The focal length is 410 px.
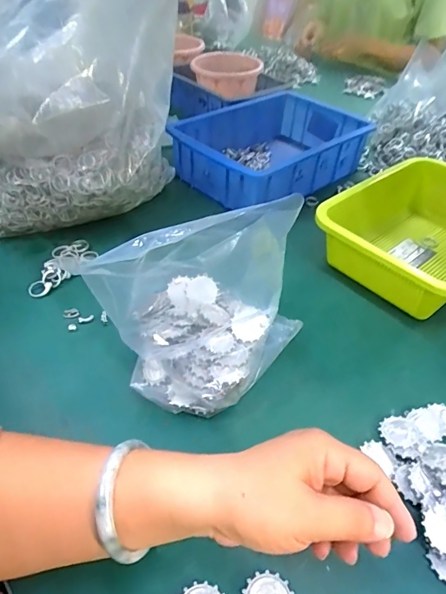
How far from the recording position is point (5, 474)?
250 millimetres

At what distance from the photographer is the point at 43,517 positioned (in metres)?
0.249

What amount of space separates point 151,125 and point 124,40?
0.097 meters

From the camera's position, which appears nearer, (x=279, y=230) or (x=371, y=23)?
(x=279, y=230)

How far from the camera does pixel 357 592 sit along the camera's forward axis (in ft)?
0.919

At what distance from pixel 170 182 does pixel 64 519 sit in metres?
0.519

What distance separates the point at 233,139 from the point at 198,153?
0.196 m

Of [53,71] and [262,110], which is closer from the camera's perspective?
[53,71]

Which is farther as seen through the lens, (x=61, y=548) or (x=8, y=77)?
(x=8, y=77)

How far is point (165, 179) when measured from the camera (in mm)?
637

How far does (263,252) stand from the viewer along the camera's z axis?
364mm

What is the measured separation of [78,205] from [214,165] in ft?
0.680

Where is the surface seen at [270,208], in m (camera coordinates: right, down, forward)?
(0.038, -0.071, 0.330)

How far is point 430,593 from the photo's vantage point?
0.281 m

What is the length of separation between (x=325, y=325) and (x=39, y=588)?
1.139ft

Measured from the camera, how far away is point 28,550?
0.816 ft

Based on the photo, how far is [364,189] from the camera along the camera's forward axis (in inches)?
21.13

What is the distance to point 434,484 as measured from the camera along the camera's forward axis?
1.070 feet

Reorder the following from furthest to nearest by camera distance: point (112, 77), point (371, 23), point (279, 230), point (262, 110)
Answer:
point (371, 23) > point (262, 110) > point (112, 77) > point (279, 230)

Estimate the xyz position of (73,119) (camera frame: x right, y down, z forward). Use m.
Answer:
(-0.161, -0.191, 0.446)

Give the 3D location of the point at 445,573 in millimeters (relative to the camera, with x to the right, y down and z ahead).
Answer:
(155, 193, 289)

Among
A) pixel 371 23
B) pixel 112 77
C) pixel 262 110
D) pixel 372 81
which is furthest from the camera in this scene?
pixel 371 23

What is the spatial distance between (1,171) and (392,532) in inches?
20.45
